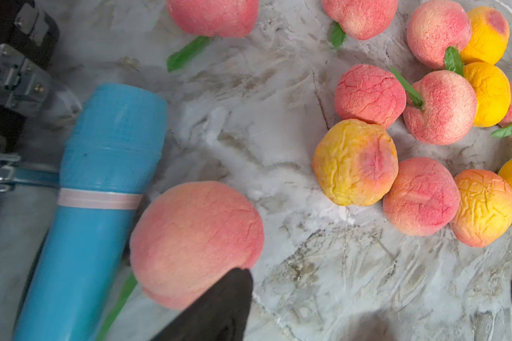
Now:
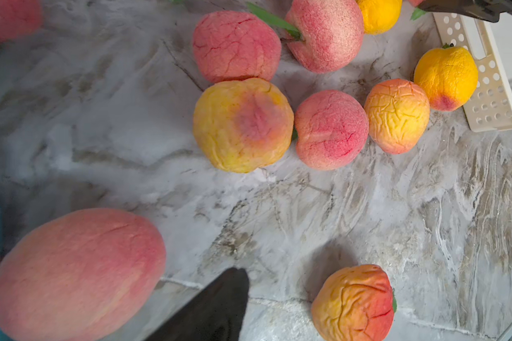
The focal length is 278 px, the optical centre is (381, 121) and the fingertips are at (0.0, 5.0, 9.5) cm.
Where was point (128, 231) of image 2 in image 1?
[249, 216]
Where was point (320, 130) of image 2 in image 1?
[419, 192]
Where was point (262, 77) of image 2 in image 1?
[383, 126]
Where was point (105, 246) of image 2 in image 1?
[232, 222]
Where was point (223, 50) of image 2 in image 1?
[367, 94]
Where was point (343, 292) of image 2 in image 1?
out of view
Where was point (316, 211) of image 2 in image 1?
[378, 271]
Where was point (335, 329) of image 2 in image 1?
out of view
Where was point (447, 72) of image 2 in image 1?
out of view
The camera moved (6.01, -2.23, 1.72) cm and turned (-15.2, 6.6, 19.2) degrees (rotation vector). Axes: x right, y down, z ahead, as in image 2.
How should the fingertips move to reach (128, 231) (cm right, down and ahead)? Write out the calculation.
In image 1: (249, 216)
Lens distortion: small
Without the rotation = (249, 216) rotated by (15.2, -6.6, -19.2) degrees = (246, 185)
Disparity in x = 246 - 128 = 118 px
Pixels from centre = 246 - 381 = -135 px
Depth = (focal length * move right - pixels from centre * move ahead) / disparity = (278 * 6.01 - (-135) * 1.72) / 118 = (1670.78 - (-232.2)) / 118 = 1902.98 / 118 = 16.1 cm
Right of the camera ≈ -14.7 cm
Down from the camera ≈ 5.9 cm
From the fingertips = (right, down, depth) - fingertips = (-14.7, 5.9, 16.1) - (0.0, 5.0, 9.5) = (-14.7, 0.9, 6.6) cm
Would closing now pinch that exact spot? no
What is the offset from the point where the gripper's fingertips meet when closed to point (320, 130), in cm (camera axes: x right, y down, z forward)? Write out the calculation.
In image 1: (419, 192)
Lens distortion: small
Without the rotation = (419, 192) rotated by (15.2, -6.6, -19.2) degrees = (395, 107)
Disparity in x = 395 - 320 = 75 px
Pixels from centre = 395 - 381 = 14 px
Depth = (focal length * move right - pixels from centre * move ahead) / disparity = (278 * 6.01 - 14 * 1.72) / 75 = (1670.78 - 24.08) / 75 = 1646.7 / 75 = 22.0 cm
Right of the camera = (x - centre x) * depth / focal length = (320 - 381) * 22.0 / 278 = -4.8 cm
Down from the camera = (y - centre y) * depth / focal length = (130 - 121) * 22.0 / 278 = 0.7 cm
From the fingertips = (right, down, depth) - fingertips = (-4.8, 0.7, 22.0) - (0.0, 5.0, 9.5) = (-4.8, -4.3, 12.5) cm
Would closing now pinch that exact spot? no
